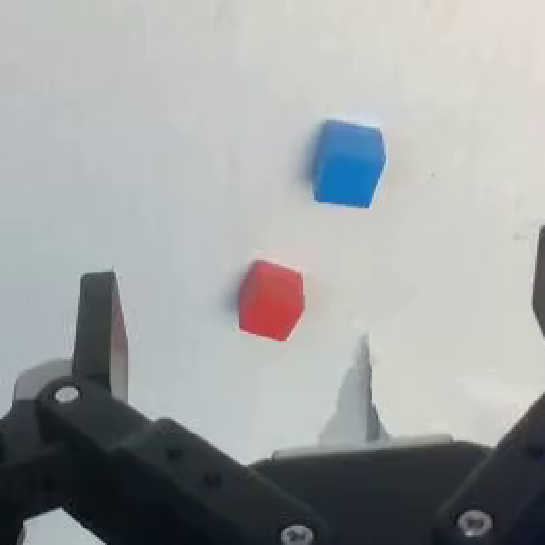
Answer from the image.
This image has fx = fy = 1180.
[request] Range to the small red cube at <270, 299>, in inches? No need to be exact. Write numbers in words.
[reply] Twenty-five inches
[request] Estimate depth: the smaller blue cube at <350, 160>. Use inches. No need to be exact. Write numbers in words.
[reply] Twenty-three inches
